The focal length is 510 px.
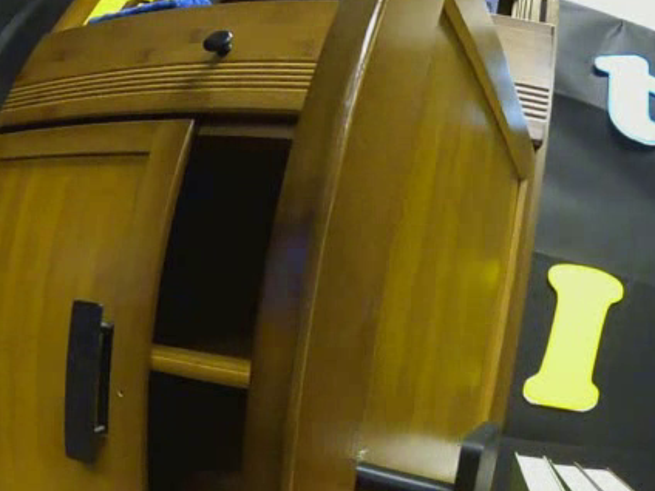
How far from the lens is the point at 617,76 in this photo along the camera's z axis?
0.93 meters

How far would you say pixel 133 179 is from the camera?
1.344 ft

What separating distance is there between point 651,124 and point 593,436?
0.79m

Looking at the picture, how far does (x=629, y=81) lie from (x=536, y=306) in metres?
0.64

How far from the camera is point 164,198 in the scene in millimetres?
401

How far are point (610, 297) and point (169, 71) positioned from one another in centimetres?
87.9

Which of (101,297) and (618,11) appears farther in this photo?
(618,11)

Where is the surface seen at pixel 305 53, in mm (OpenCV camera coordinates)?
(-28, -192, 410)

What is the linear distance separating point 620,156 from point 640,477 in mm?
792

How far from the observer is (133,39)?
454mm

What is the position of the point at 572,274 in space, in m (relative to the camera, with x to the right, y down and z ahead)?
(0.473, 0.050, 0.882)

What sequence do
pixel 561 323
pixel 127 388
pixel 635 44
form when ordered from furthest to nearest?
1. pixel 635 44
2. pixel 561 323
3. pixel 127 388

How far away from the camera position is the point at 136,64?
0.44 m

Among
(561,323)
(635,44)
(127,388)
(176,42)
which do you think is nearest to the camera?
(127,388)

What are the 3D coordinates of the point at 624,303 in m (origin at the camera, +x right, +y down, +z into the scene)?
(0.586, 0.111, 0.852)

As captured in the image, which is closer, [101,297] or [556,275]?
[101,297]

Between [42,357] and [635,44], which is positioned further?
[635,44]

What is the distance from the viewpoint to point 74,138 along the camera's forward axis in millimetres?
430

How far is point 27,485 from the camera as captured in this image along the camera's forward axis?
38.4cm

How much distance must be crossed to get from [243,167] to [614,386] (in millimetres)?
829

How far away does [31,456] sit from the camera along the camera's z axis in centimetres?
38.6

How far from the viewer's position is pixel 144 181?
0.41 m

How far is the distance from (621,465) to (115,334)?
97.8 centimetres
